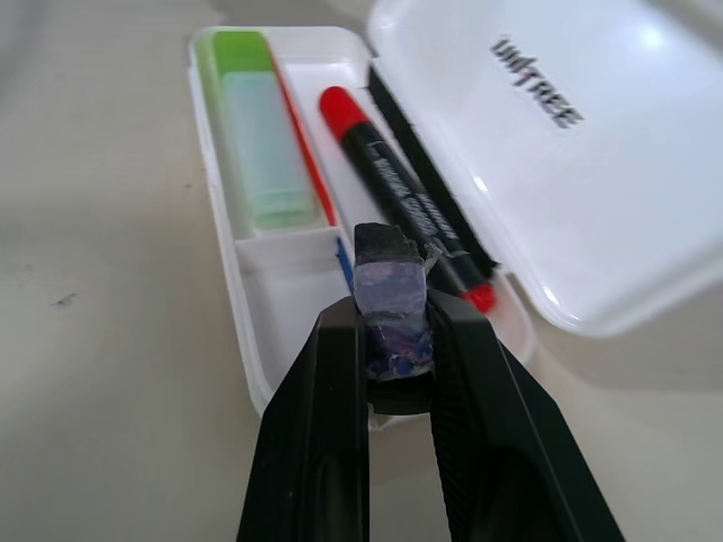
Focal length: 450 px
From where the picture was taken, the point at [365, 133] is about 7.3 inches away.
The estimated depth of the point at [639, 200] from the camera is 5.5 inches.
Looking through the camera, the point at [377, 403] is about 3.1 inches away.
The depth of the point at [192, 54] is 8.1 inches.
